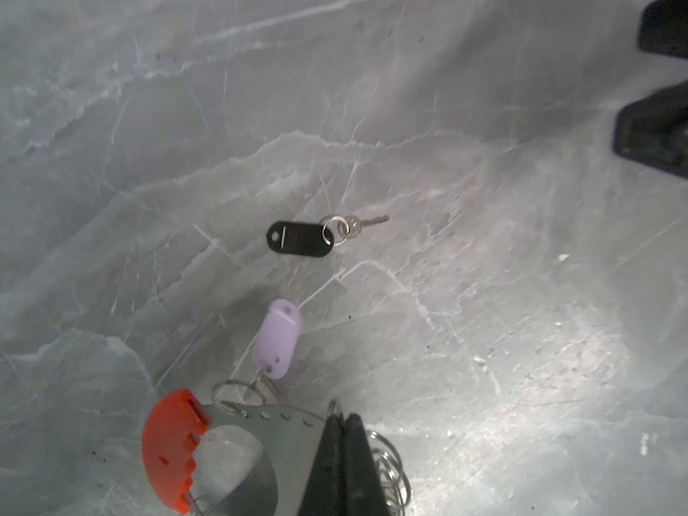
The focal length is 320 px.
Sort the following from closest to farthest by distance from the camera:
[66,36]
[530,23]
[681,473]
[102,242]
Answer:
[681,473]
[530,23]
[102,242]
[66,36]

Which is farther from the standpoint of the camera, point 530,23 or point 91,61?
point 91,61

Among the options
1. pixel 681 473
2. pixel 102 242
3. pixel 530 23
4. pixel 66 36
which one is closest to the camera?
pixel 681 473

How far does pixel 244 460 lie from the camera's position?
0.22 m

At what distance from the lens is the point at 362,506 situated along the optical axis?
0.209 ft

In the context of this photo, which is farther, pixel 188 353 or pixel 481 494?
pixel 188 353

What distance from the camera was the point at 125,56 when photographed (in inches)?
10.17

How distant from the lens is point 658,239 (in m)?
0.20

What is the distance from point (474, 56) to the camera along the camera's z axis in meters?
0.23

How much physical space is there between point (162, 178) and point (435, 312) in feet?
0.73

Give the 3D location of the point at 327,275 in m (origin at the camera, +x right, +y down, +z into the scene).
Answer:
(-0.012, 0.011, 0.224)

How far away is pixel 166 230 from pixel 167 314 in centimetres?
5.8

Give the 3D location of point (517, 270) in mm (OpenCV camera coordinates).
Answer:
(115, 8, 210)

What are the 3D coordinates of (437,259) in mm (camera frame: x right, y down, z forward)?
(63, 1, 216)

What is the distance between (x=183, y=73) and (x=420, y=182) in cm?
20.3

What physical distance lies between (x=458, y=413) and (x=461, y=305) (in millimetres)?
64

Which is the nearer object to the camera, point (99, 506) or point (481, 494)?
point (481, 494)

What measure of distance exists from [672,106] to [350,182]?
0.550ft

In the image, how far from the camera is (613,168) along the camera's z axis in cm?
20.8

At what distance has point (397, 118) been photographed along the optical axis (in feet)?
0.75

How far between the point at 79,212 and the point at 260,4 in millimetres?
209

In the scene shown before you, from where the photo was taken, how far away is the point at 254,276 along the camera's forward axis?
0.23 metres

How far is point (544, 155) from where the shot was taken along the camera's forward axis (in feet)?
0.70
